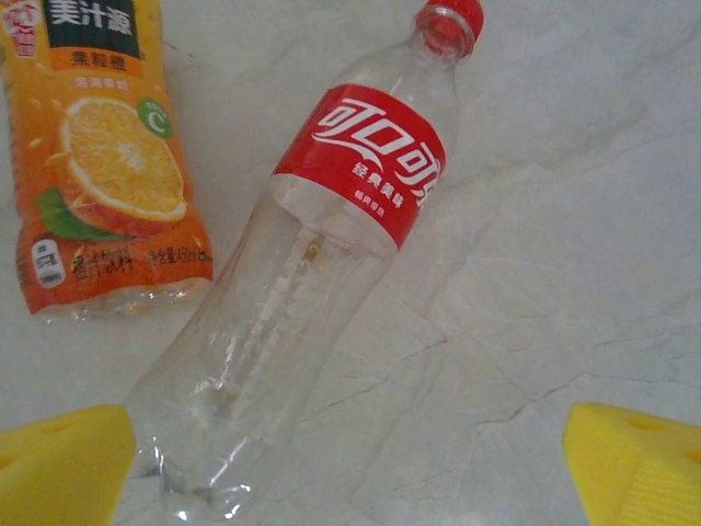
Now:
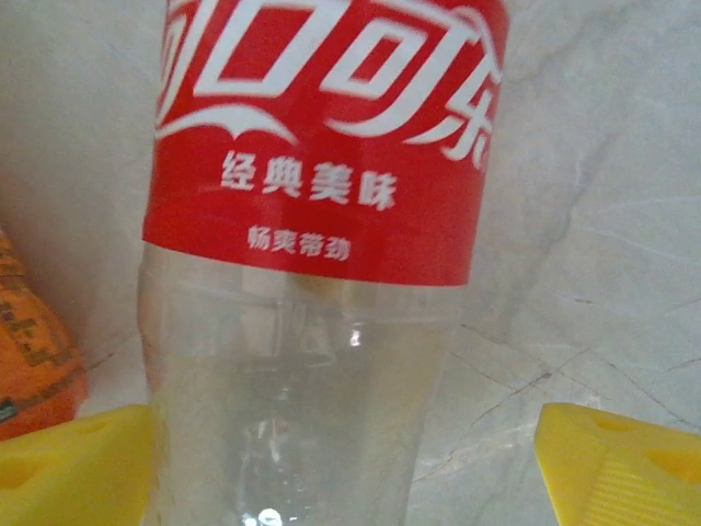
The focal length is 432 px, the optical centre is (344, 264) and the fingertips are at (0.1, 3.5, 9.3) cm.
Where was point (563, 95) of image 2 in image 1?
[469, 198]
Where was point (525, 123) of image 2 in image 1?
[449, 206]
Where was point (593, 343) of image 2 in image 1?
[470, 328]
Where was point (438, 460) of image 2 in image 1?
[378, 380]
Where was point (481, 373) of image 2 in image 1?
[410, 332]
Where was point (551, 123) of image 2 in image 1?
[462, 209]
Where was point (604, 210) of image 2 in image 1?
[482, 259]
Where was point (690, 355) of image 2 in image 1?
[518, 346]
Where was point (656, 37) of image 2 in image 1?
[514, 184]
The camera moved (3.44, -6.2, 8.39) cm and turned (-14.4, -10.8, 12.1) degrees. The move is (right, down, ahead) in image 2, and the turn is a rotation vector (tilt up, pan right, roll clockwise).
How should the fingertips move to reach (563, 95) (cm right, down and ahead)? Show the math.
Same point in image 1: (469, 198)
Lens distortion: small
With the camera's turn undone = (469, 198) rotated by (14.4, 10.8, -12.1) degrees = (546, 31)
Disparity in y = 31 - 95 = -64 px
Pixels from centre = 31 - 264 = -233 px
Depth = (focal length × move down - pixels from centre × move ahead) / disparity = (432 × (-6.2) - (-233) × 8.39) / (-64) = (-2678.4 - (-1954.87)) / (-64) = -723.53 / (-64) = 11.3 cm
Right of the camera = (x - centre x) × depth / focal length = (563 - 344) × 11.3 / 432 = 5.7 cm
Down from the camera = (y - centre y) × depth / focal length = (95 - 264) × 11.3 / 432 = -4.4 cm
Offset = (right, down, depth) - fingertips = (5.7, -4.4, 11.3) - (0.1, 3.5, 9.3) = (5.6, -7.9, 2.0) cm
Between the fingers? no
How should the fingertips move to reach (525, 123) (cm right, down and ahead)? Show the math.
Same point in image 1: (449, 206)
Lens distortion: small
With the camera's turn undone = (449, 206) rotated by (14.4, 10.8, -12.1) degrees = (523, 47)
Disparity in y = 47 - 123 = -76 px
Pixels from centre = 47 - 264 = -217 px
Depth = (focal length × move down - pixels from centre × move ahead) / disparity = (432 × (-6.2) - (-217) × 8.39) / (-76) = (-2678.4 - (-1820.63)) / (-76) = -857.77 / (-76) = 11.3 cm
Right of the camera = (x - centre x) × depth / focal length = (525 - 344) × 11.3 / 432 = 4.7 cm
Down from the camera = (y - centre y) × depth / focal length = (123 - 264) × 11.3 / 432 = -3.7 cm
Offset = (right, down, depth) - fingertips = (4.7, -3.7, 11.3) - (0.1, 3.5, 9.3) = (4.6, -7.2, 2.0) cm
Between the fingers? no
